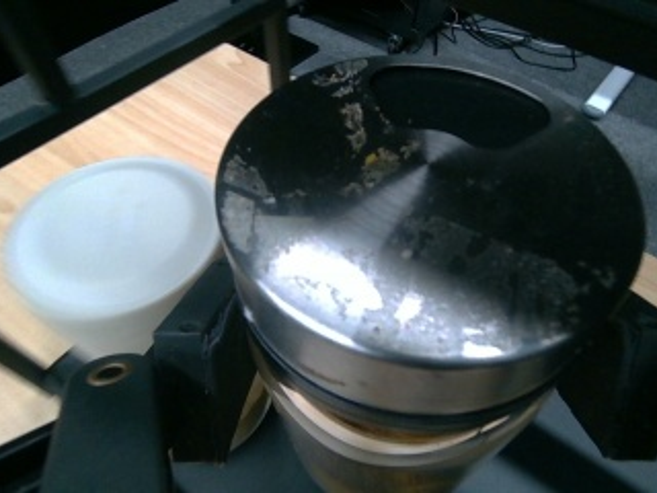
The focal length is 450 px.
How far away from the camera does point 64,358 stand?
0.808 feet

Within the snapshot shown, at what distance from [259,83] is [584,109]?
1.527m

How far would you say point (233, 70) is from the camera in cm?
42.3

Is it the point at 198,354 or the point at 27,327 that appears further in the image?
the point at 27,327

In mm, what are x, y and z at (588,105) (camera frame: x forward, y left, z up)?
(1527, -920, 499)

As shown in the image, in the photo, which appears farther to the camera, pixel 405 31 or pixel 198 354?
pixel 405 31

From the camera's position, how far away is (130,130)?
35.9 cm

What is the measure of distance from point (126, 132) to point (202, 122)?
5.8 centimetres

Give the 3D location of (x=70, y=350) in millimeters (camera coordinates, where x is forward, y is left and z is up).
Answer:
(250, 140, -57)

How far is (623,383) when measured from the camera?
0.225ft

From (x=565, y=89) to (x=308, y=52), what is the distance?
0.971 meters

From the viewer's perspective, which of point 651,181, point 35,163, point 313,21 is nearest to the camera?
point 35,163

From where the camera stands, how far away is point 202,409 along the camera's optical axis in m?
0.073

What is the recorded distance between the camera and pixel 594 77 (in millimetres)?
1660

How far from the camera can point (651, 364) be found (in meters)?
0.067

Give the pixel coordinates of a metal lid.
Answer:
[432,247]

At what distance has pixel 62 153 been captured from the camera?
339 mm
